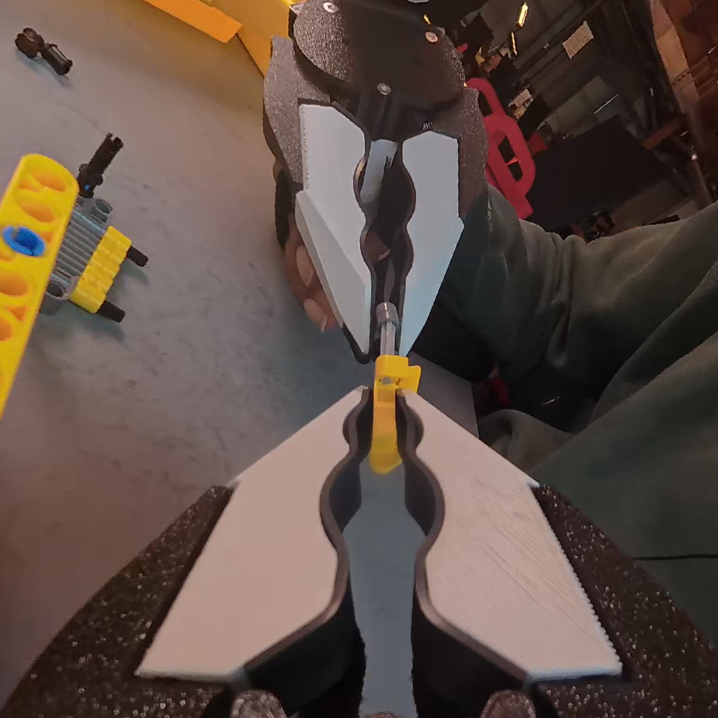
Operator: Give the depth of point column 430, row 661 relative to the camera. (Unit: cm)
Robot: Somewhere near 7 centimeters.
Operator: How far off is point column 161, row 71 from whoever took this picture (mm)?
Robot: Looks like 297 millimeters.
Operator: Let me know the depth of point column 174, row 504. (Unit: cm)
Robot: Its depth is about 15 centimeters.
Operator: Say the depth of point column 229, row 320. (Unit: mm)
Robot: Approximately 221 millimeters.
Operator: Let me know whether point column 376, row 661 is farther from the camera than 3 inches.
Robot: yes
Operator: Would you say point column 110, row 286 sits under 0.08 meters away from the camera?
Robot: no
